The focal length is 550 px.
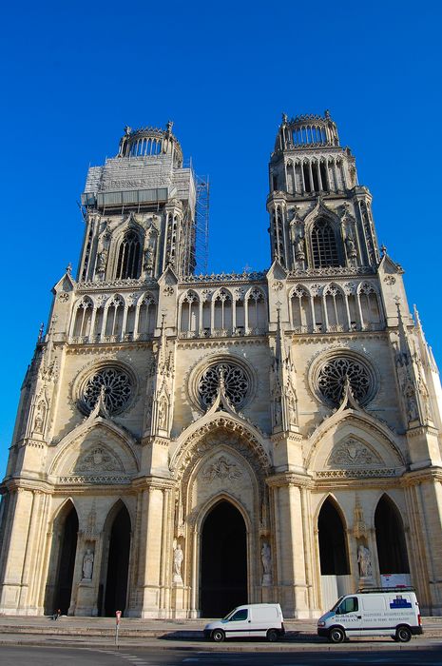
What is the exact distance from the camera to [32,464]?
28.7 metres

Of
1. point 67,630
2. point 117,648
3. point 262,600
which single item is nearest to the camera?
point 117,648

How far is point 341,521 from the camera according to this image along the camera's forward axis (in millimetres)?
29391

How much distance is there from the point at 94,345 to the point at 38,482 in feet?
29.2

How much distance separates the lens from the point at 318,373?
3150 centimetres

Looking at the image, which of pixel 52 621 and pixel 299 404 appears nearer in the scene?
pixel 52 621

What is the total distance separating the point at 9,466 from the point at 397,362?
21.9 meters

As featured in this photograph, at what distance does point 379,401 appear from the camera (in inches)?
1185

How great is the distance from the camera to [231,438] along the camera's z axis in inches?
1180

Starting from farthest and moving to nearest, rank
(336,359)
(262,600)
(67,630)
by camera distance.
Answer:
(336,359) > (262,600) > (67,630)

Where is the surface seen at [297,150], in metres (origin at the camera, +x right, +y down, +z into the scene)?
(6.01, -14.39, 43.22)

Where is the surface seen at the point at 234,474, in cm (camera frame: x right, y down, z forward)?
(71, 755, 2923)

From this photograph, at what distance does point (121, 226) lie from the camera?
40.6 metres

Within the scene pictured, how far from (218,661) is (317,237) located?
30.3m

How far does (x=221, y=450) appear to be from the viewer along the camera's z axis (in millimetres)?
29922

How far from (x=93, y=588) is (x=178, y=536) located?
486cm

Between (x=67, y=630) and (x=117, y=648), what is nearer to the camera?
(x=117, y=648)

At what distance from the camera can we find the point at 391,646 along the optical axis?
16.0 metres

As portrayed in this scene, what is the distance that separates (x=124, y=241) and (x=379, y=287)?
1867cm

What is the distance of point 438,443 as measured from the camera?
28.2m

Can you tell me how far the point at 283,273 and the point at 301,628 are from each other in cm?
2009

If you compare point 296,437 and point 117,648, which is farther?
point 296,437

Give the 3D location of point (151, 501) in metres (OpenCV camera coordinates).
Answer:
(-3.39, 8.23, 26.69)
